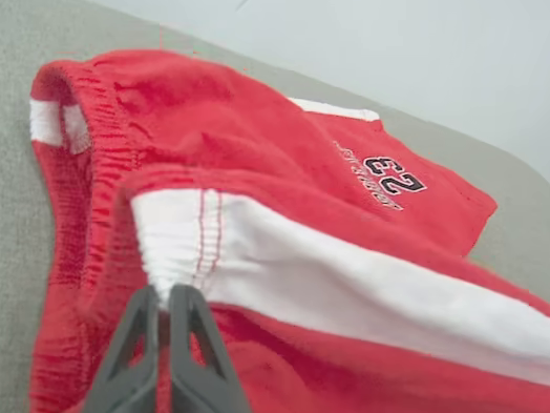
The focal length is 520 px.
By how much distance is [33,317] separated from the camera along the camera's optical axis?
151 millimetres

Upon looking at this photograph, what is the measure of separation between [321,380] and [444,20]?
2.268ft

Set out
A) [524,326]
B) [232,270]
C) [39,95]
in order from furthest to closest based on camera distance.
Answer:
1. [39,95]
2. [524,326]
3. [232,270]

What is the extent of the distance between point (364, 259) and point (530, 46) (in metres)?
0.821

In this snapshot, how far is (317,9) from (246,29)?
3.46 inches

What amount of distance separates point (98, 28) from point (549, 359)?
296mm

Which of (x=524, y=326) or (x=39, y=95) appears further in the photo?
(x=39, y=95)

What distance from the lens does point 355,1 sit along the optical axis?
66.4cm

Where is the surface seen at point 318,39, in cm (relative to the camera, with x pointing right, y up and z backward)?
(5.0, 20.5, -68.1)

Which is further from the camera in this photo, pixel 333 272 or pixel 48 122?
pixel 48 122

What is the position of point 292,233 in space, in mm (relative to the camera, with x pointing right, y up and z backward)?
(3, -6, -110)

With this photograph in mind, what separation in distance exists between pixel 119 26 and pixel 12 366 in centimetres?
26.9

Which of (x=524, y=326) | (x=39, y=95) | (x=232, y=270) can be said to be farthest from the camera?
(x=39, y=95)

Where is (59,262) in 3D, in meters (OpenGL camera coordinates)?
(-0.073, -0.019, -0.164)

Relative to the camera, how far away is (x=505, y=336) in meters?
0.136

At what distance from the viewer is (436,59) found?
2.561 feet

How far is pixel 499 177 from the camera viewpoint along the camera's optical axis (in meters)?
0.565

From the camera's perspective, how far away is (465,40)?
0.774 metres

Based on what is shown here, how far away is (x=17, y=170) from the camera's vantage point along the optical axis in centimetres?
18.6

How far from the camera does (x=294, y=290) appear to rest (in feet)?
0.380

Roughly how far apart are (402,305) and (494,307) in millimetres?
27

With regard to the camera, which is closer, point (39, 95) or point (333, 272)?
point (333, 272)

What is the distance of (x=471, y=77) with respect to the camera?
83.0 cm
